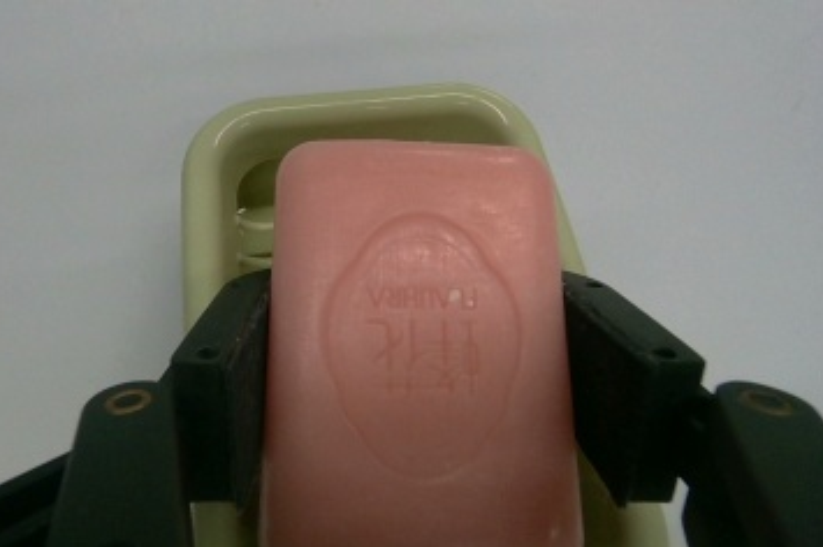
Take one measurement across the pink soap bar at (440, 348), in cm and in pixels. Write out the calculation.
Actual span ≈ 4.6 cm
Endpoints: (270, 348), (564, 348)
Apparent span = 564 - 270 = 294 px
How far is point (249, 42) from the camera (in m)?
0.168
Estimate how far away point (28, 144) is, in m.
0.149
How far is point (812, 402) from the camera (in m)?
0.135
